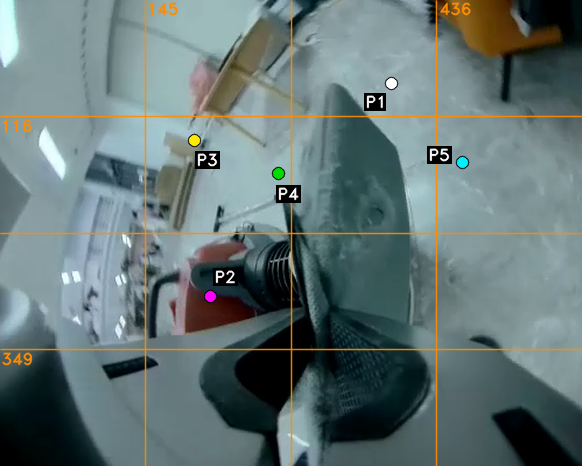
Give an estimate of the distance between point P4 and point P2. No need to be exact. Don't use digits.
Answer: Eighty-six centimetres
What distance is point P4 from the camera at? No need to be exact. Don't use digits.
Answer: Ninety-two centimetres
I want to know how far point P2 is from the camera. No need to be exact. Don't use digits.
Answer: Fifteen centimetres
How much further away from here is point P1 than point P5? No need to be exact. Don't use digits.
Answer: Sixteen centimetres
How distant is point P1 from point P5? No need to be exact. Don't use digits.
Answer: Forty-one centimetres
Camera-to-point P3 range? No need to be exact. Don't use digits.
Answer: Three hundred eighty centimetres
